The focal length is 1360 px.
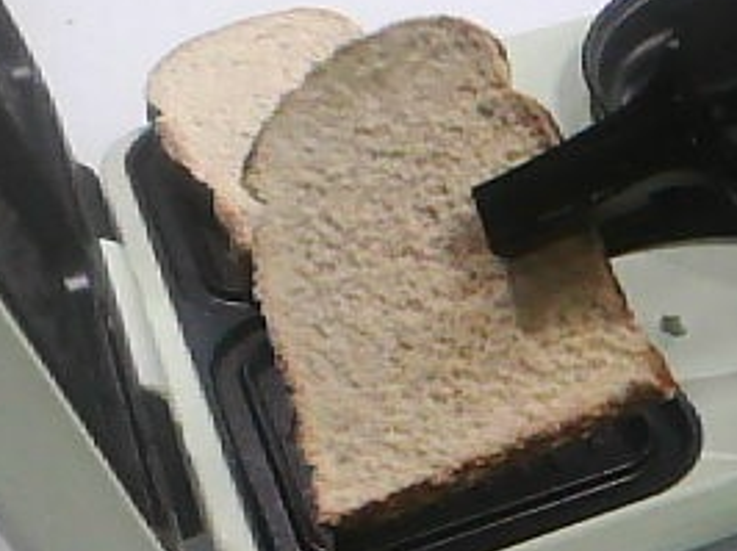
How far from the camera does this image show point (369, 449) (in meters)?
0.36

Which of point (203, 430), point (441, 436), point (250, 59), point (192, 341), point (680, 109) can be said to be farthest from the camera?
point (250, 59)

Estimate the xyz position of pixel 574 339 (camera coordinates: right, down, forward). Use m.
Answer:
(0.055, 0.017, 0.356)

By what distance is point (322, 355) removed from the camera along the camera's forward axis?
382 millimetres

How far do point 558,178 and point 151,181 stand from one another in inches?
8.56

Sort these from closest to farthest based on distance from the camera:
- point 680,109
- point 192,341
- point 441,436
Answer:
point 680,109, point 441,436, point 192,341

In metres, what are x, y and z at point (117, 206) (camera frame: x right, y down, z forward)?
(-0.091, -0.025, 0.516)

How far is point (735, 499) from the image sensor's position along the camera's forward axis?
394 mm

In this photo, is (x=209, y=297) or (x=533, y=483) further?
(x=209, y=297)

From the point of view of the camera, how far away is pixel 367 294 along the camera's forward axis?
38.5 cm

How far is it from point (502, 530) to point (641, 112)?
125 millimetres

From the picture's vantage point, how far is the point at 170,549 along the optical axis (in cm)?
33.6

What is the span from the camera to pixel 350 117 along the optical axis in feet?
1.35

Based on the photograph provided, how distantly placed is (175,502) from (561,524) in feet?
0.35

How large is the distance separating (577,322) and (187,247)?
0.18m

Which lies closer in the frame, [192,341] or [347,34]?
[192,341]

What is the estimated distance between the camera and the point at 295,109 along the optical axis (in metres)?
0.42

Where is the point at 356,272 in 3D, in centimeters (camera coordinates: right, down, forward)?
(-0.3, -0.1, 39.0)

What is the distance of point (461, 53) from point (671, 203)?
3.38 inches

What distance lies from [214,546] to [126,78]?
1.173 ft

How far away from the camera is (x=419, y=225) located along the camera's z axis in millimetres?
389

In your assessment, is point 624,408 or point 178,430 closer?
point 624,408

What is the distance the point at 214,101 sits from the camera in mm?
526
